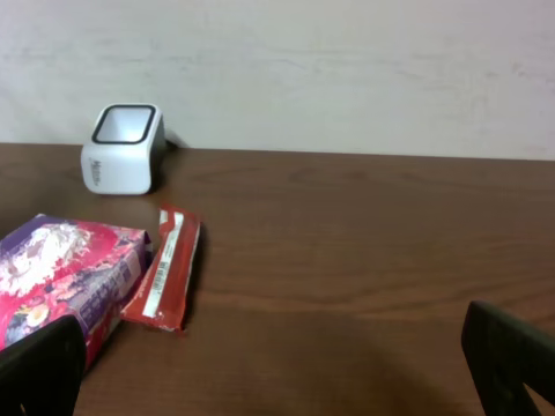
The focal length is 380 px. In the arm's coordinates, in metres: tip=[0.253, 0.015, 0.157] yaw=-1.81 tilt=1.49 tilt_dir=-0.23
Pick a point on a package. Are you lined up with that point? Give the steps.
Package: at (64, 267)
Going straight down, the gripper lands: below the image
Offset right in the image ~ -0.153 m
Offset up in the image ~ 0.155 m
Image right, in the arm's axes = (cos(yaw), sin(yaw)) = (cos(-1.81), sin(-1.81)) = (-0.237, -0.972)
Image up, in the arm's axes = (-sin(yaw), cos(yaw)) = (0.972, -0.237)
Move = offset right * image right + offset up * image up = -0.153 * (-0.237, -0.972) + 0.155 * (0.972, -0.237) = (0.187, 0.112) m
Goal = tip + move = (0.253, 0.015) + (0.187, 0.112) = (0.440, 0.127) m
Distance to move = sqrt(0.187**2 + 0.112**2) = 0.218 m
Lined up (within 0.02 m)? 0.218 >= 0.02, so no
